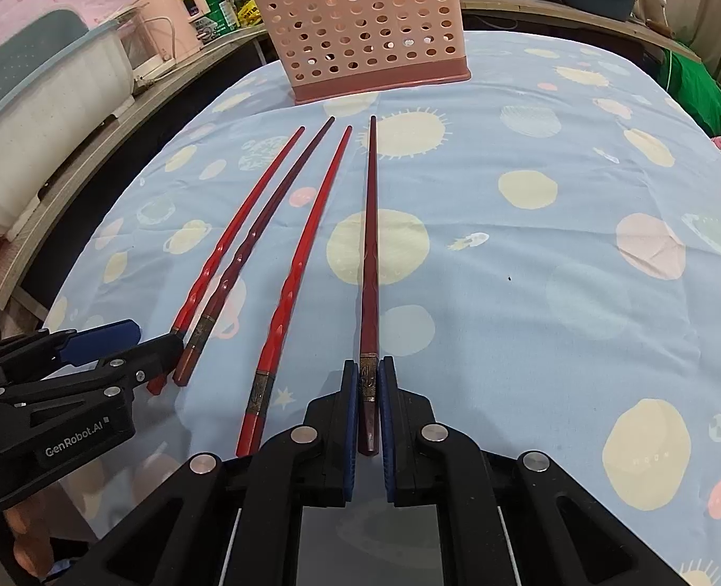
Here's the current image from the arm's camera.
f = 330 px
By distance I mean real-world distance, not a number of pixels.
> Determine the distance from pixel (626, 407) to pixel (472, 198). A rough figure will do. Spell it out.
one hundred thirty-one millimetres
> quick q: pixel (232, 327) farther from cam than pixel (443, 302)? Answer yes or no.
yes
> Do you think pixel (472, 198) or pixel (467, 119) is closer to the camera?
pixel (472, 198)
> Is pixel (339, 178) more distant from the camera than 300 millimetres? Answer yes or no.
no
> From this vantage point, how far off is pixel (626, 407)? A rough figure will do. Spell it out.
ninety-one millimetres
> Given 200 millimetres, is pixel (124, 193) nearer the camera than that? Answer yes or no.
no
